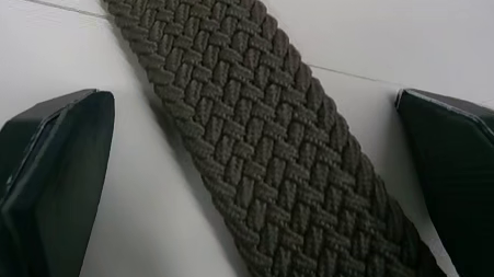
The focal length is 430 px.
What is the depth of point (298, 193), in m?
0.077
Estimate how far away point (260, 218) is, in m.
0.076
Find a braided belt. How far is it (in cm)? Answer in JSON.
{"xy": [344, 272], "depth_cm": 7.2}
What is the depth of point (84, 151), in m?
0.075
